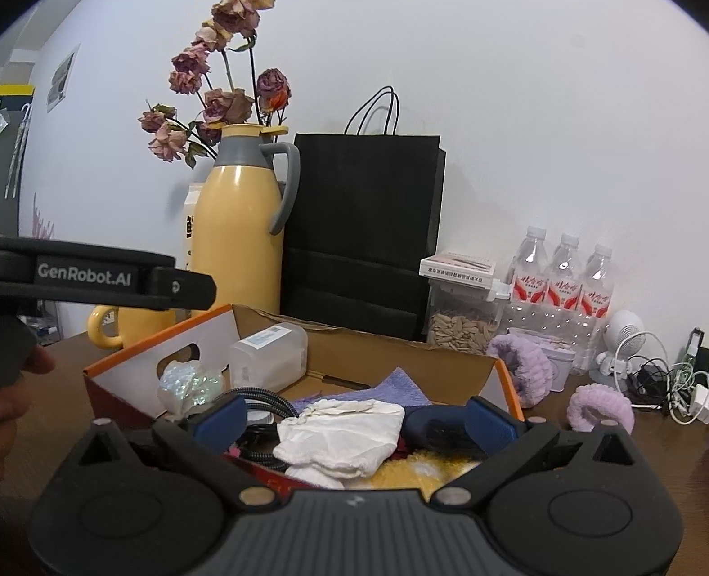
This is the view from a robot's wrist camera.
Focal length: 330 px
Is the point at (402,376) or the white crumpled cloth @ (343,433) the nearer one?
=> white crumpled cloth @ (343,433)
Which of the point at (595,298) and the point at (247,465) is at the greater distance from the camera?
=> point at (595,298)
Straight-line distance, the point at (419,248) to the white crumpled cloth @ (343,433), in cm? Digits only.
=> 32.8
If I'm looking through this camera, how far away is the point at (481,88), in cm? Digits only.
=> 48.8
